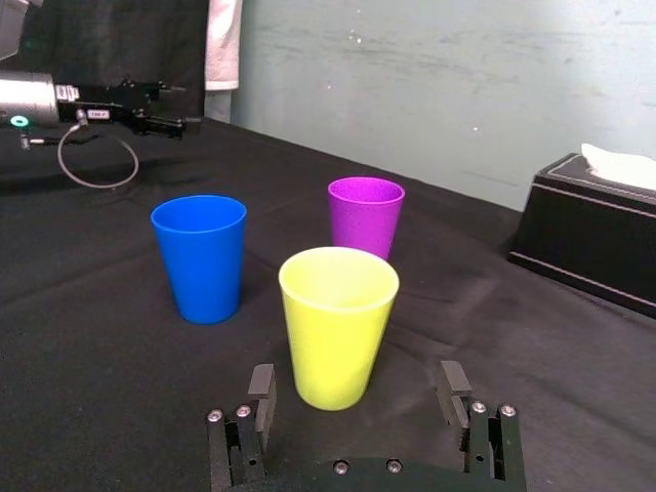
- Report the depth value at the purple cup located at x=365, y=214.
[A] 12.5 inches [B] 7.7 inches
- A
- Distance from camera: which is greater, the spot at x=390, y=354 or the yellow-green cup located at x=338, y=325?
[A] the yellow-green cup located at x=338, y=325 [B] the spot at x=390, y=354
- B
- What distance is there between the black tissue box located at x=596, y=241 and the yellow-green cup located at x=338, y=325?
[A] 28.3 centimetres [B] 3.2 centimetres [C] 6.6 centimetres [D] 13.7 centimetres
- A
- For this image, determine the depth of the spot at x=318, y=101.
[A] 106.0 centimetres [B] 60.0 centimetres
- A
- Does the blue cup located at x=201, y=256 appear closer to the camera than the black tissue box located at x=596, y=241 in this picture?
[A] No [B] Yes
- B
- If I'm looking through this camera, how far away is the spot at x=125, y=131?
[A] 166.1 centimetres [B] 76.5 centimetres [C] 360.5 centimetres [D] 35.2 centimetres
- B
